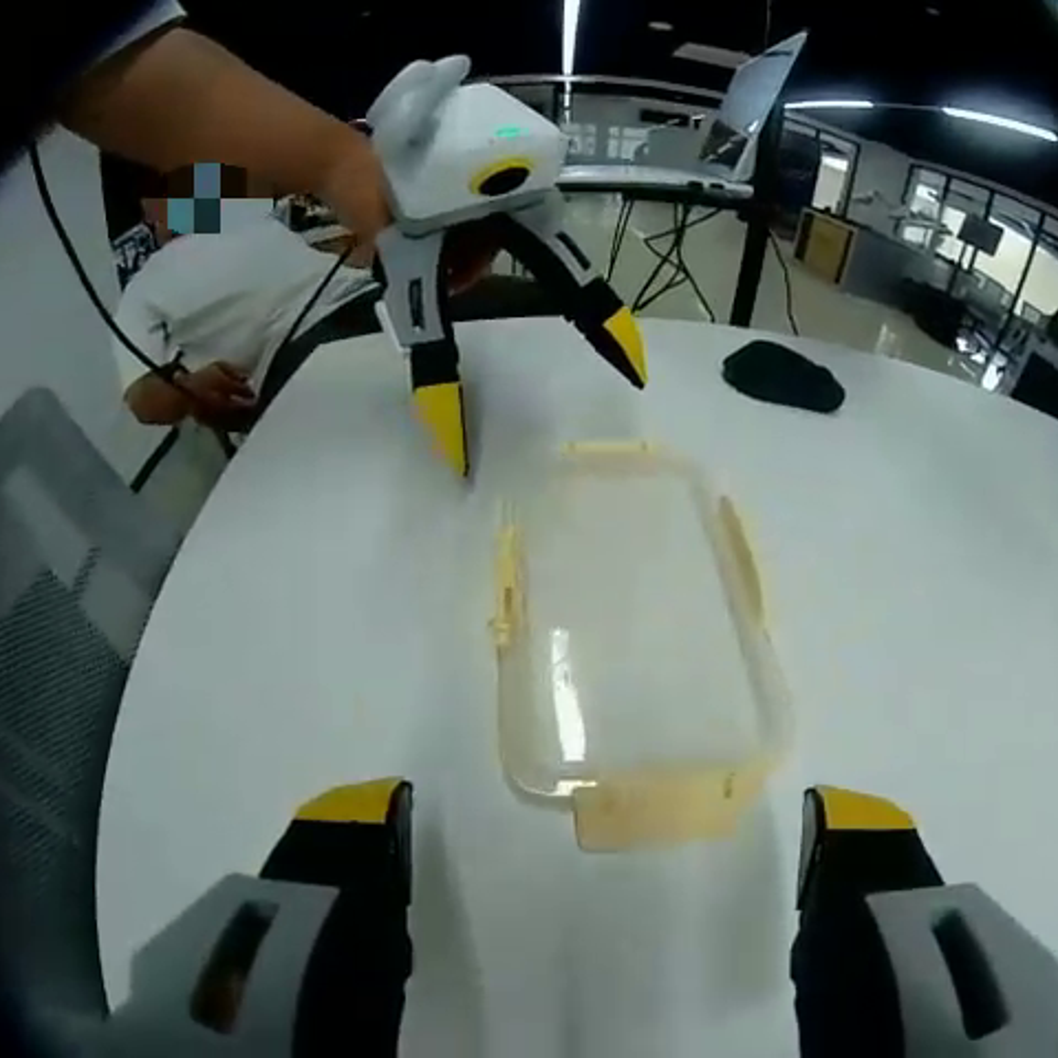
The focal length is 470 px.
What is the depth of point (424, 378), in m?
0.195
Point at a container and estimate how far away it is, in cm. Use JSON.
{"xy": [642, 688], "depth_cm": 17.7}
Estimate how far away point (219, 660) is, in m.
0.167
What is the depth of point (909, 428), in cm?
33.1
